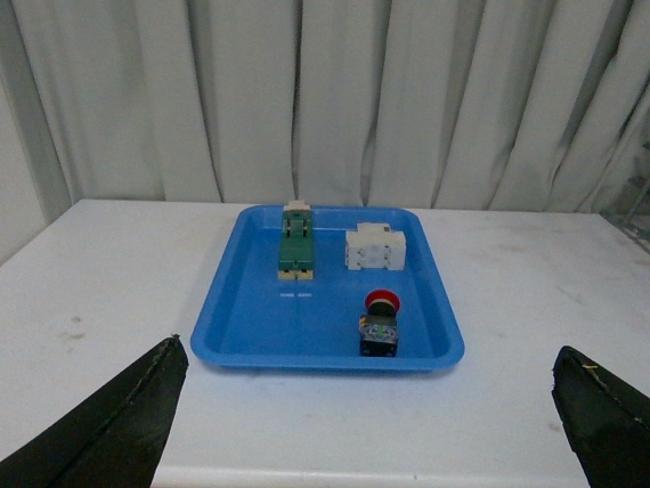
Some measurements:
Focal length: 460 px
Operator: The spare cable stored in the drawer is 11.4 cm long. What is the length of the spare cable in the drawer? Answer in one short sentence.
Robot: The spare cable is 11.4 cm long.
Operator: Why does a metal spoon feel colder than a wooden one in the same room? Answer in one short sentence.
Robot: Metal conducts heat away from your hand faster than wood does.
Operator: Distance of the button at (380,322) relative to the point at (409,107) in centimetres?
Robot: 34.4 cm.
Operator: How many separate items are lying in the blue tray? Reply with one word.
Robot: Three
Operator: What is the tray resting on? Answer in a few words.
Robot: A white tabletop
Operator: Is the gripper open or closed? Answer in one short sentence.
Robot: The gripper is open.
